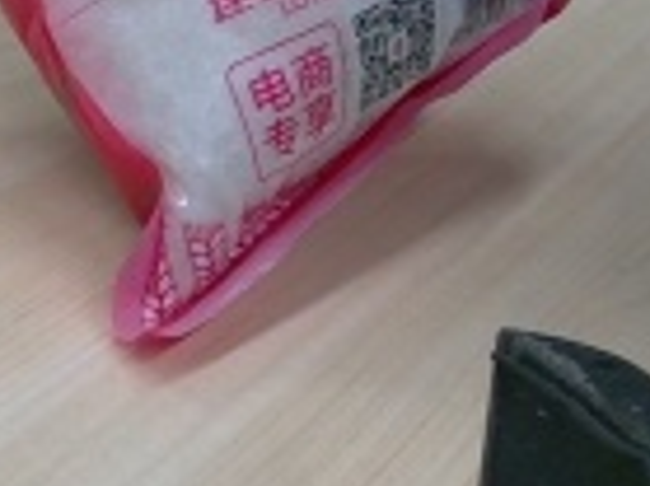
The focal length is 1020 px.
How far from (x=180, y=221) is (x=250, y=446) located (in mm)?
43

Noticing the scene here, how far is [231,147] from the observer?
195mm

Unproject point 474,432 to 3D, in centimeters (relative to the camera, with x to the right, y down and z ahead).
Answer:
(2.7, 3.6, 19.7)

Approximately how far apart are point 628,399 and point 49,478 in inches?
4.11

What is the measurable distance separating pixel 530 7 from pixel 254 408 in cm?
12.7

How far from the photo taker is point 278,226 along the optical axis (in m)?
0.206

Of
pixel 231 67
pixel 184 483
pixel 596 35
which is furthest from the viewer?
pixel 596 35

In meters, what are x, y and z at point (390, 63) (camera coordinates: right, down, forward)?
(0.012, -0.037, 0.225)

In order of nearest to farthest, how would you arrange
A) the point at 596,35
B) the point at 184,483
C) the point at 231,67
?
the point at 184,483 < the point at 231,67 < the point at 596,35

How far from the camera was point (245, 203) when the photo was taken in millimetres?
196

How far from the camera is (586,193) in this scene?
0.277 m

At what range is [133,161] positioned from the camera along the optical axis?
0.658 ft

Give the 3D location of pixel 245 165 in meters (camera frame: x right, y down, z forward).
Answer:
(-0.016, -0.015, 0.196)

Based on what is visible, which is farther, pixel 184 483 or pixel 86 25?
pixel 86 25

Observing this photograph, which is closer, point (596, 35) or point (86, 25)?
point (86, 25)

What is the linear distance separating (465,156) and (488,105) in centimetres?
3.3

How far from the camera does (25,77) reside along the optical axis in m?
0.264

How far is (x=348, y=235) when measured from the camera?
23.9 centimetres

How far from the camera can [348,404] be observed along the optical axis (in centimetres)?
19.5

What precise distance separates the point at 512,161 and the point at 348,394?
0.107 m

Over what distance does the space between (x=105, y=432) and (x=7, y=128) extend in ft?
0.331

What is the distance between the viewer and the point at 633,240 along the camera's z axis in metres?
0.264

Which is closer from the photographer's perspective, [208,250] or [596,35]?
[208,250]
